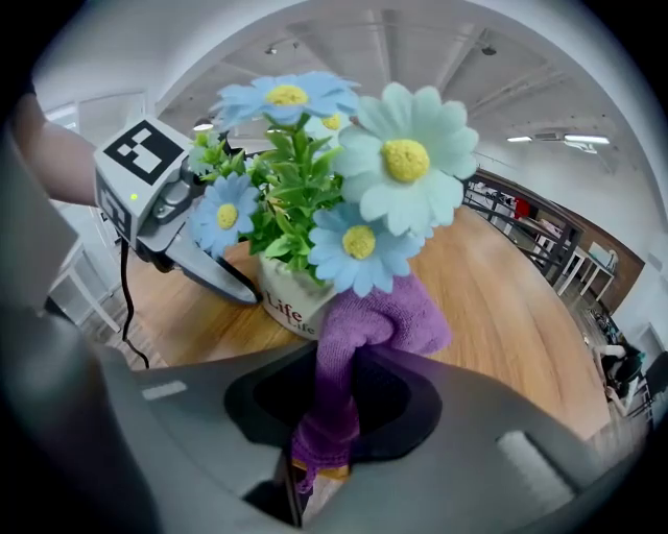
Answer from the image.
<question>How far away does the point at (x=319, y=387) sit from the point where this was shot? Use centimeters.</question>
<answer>8.5 cm.</answer>
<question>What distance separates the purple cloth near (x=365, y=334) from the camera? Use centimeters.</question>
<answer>9.3 cm.</answer>
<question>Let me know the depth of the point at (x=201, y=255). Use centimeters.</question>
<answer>10.9 cm.</answer>
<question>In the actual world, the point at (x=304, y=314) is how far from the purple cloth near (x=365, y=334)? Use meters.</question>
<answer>0.054 m.</answer>
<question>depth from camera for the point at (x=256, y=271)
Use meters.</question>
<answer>0.212 m.</answer>
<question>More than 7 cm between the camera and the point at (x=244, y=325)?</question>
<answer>Yes.</answer>
